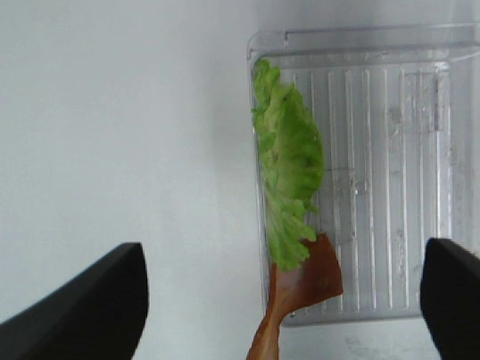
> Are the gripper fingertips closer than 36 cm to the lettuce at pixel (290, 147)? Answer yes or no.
Yes
